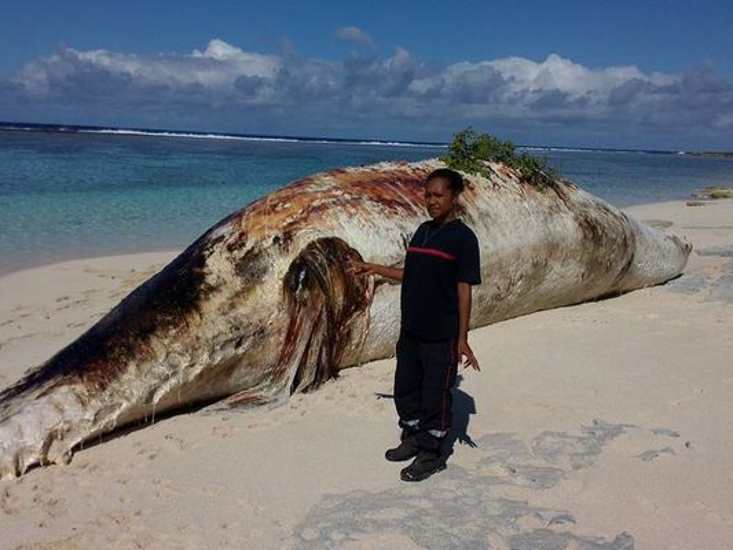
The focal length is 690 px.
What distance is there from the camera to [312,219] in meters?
5.99

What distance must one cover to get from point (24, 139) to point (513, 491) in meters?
64.4

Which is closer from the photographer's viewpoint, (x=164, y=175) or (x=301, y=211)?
(x=301, y=211)

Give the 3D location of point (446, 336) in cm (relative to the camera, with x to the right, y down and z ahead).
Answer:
(48, 37, 414)

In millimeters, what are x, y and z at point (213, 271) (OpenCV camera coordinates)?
(-1229, -28, 5539)

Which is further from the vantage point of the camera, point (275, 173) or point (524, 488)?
point (275, 173)

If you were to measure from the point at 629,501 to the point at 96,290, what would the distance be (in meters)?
7.96

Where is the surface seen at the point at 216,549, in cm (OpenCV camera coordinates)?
(-75, 136, 342)

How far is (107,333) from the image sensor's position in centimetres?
513

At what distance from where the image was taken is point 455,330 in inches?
163

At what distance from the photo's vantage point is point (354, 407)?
521 centimetres

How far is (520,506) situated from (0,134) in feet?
249

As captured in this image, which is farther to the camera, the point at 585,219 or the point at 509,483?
the point at 585,219

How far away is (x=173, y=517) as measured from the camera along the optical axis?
12.2 feet

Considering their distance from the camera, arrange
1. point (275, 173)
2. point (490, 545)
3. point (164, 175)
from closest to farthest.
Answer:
point (490, 545)
point (164, 175)
point (275, 173)

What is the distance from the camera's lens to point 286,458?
440 cm

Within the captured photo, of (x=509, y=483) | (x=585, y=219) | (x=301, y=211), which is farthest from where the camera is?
(x=585, y=219)

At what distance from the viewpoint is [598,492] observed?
3.90 m

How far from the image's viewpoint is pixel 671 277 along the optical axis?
9658mm

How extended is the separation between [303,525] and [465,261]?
1.70 m

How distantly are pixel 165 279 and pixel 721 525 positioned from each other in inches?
164

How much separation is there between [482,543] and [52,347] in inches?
201

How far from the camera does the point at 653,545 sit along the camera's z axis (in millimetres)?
3401
